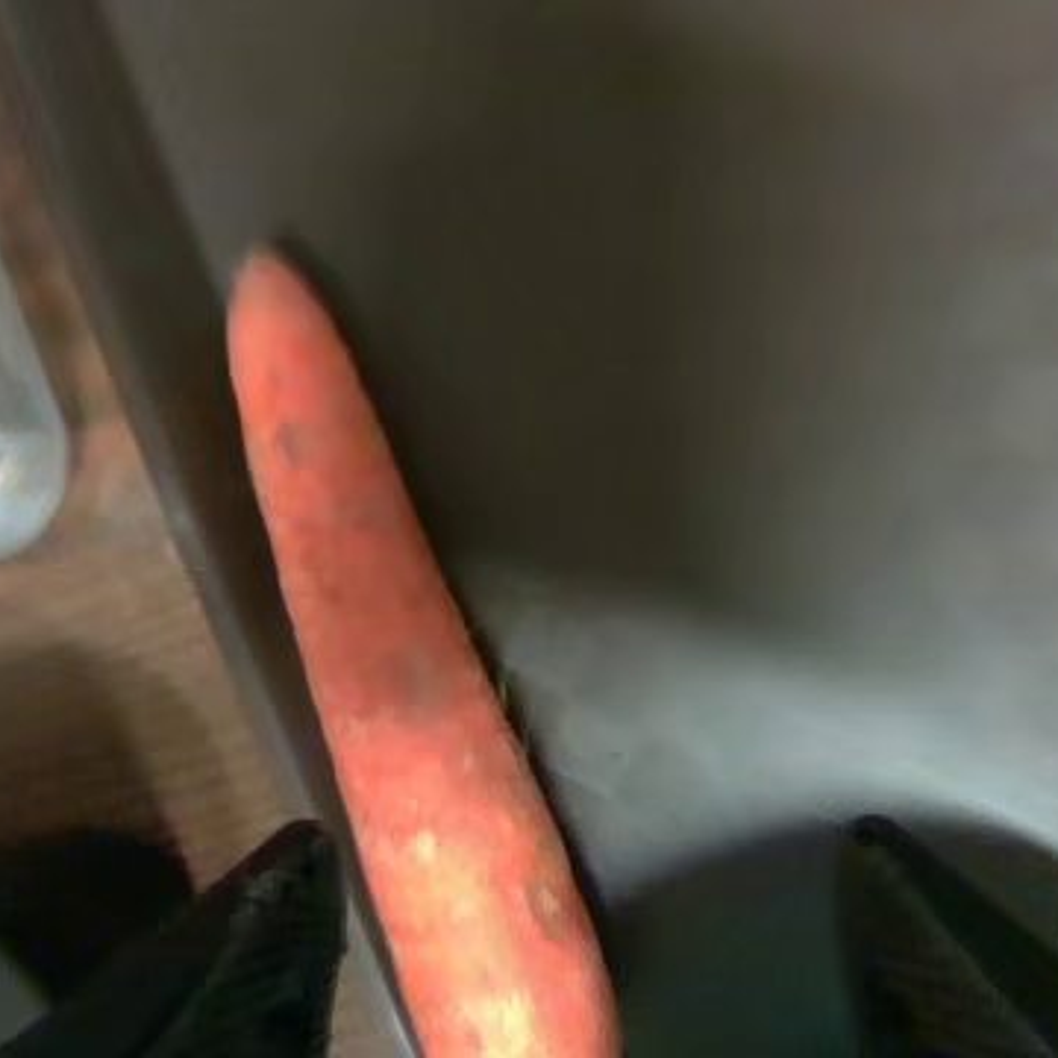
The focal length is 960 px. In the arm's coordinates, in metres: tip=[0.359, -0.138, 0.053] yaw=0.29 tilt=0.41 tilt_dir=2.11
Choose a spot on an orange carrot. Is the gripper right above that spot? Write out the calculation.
Orange carrot: at (454, 827)
Spot straight below the gripper: (620, 723)
Gap right in the image: about -0.022 m
Gap up in the image: about -0.010 m
Image right, in the arm's axes = (cos(yaw), sin(yaw)) = (cos(0.29), sin(0.29)) = (0.958, 0.286)
Image up, in the arm's axes = (-sin(yaw), cos(yaw)) = (-0.286, 0.958)
Move = gap right * image right + gap up * image up = -0.022 * (0.958, 0.286) + (-0.010) * (-0.286, 0.958) = (-0.018, -0.016) m
Target = tip + move = (0.359, -0.138) + (-0.018, -0.016) = (0.341, -0.154) m
Distance to move = sqrt((-0.018)^2 + (-0.016)^2) = 0.024 m
Lined up (within 0.02 m)? 0.024 >= 0.02, so no
